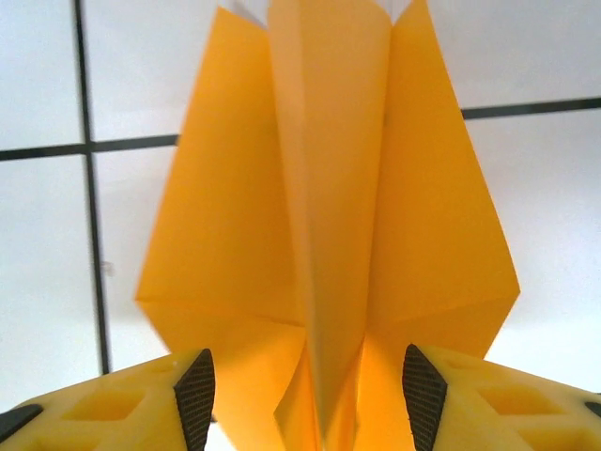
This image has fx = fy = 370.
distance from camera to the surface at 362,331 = 0.126 m
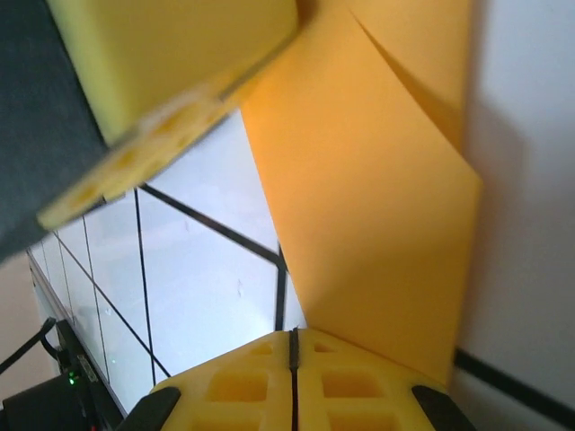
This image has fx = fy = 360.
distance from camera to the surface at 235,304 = 0.120 m
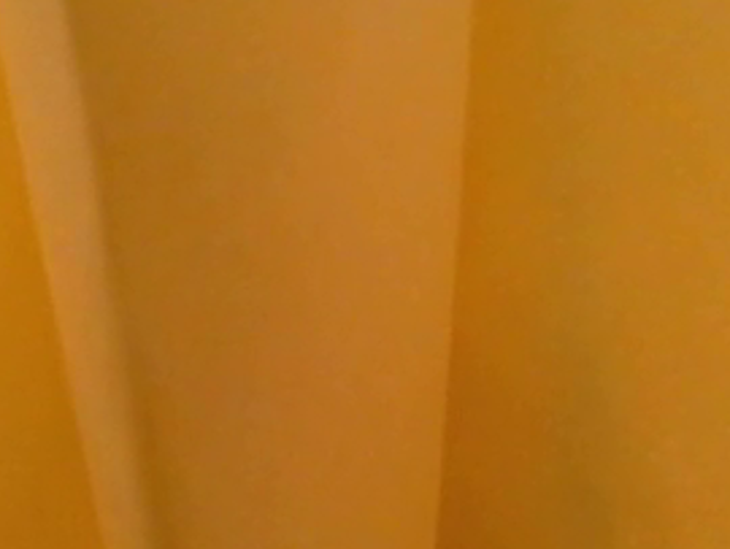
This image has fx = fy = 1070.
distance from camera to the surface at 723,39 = 0.089 m
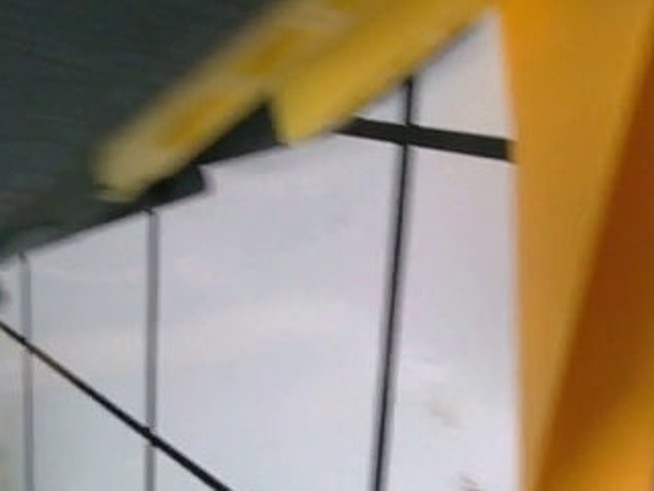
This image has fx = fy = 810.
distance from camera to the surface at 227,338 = 0.212 m
